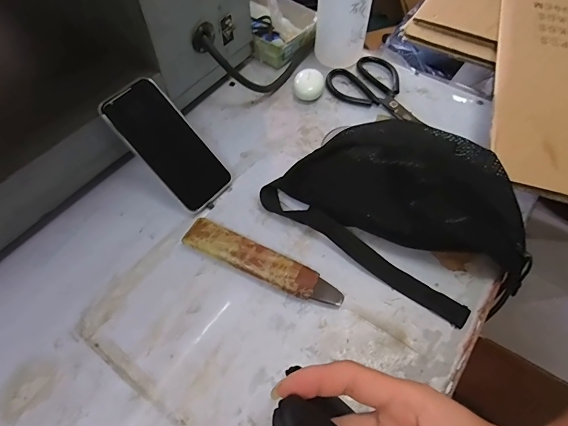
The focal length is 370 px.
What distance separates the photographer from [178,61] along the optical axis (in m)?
0.486

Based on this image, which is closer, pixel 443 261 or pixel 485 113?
pixel 443 261

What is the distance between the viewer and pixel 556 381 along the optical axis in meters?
0.597

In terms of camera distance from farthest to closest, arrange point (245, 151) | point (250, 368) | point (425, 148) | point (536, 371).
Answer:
point (536, 371) → point (245, 151) → point (425, 148) → point (250, 368)

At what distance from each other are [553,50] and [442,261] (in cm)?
39.4

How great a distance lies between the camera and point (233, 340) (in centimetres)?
37.3

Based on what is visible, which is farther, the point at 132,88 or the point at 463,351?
the point at 132,88

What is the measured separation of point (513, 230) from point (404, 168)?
12.5cm

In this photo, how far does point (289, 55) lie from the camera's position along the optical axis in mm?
606

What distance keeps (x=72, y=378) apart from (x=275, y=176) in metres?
0.318

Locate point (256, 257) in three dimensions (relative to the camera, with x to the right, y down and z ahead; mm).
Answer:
(-30, 49, 410)

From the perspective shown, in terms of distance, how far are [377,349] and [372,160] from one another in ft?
0.657

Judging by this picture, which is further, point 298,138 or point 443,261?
point 298,138

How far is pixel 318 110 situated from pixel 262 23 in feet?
0.673

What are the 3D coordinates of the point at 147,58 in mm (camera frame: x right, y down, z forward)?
(-167, -189, 452)

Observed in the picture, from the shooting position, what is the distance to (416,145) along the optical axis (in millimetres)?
398

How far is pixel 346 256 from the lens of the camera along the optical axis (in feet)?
1.388

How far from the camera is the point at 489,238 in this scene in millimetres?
387

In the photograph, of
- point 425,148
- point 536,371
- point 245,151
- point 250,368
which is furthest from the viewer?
point 536,371

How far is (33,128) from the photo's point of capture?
1.567ft

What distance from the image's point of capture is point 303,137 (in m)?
0.532

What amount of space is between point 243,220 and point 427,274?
22.1cm

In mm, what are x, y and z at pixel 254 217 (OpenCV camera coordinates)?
(-37, 5, 458)
